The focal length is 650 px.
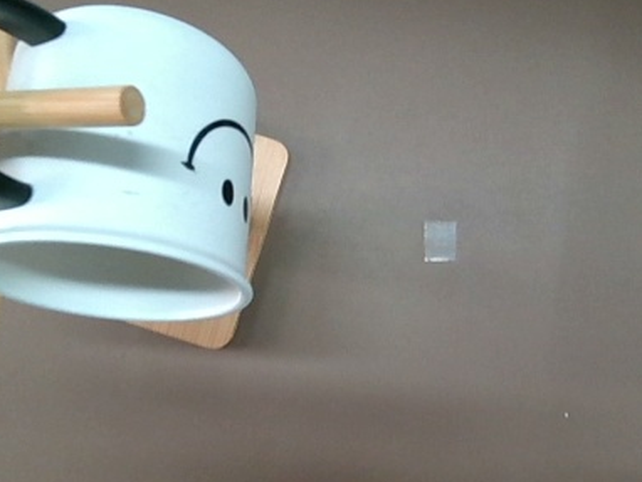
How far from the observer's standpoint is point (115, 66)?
20.4 centimetres

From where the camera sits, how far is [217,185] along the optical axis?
0.214 meters

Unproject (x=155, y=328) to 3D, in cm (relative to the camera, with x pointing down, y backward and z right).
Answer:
(6.4, -47.6, -12.0)

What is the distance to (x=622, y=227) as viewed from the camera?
0.481 metres

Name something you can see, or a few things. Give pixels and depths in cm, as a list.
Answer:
- wooden peg [56, 104]: 16.2 cm
- cup [115, 192]: 19.1 cm

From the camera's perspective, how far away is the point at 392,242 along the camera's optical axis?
1.593ft

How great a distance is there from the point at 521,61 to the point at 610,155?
9.7cm

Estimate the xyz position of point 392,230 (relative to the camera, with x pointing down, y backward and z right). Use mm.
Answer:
(-7, -486, 54)

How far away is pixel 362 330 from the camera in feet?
1.578

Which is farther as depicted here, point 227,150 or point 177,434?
point 177,434

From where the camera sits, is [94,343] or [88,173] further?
[94,343]

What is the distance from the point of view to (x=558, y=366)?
47.4cm

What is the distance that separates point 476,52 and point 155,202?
14.40 inches

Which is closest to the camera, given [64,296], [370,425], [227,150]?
[227,150]

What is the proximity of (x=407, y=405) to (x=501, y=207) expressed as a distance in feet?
0.537

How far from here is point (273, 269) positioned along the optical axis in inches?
19.18

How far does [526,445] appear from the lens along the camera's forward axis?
0.470m

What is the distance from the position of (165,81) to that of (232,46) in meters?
0.308
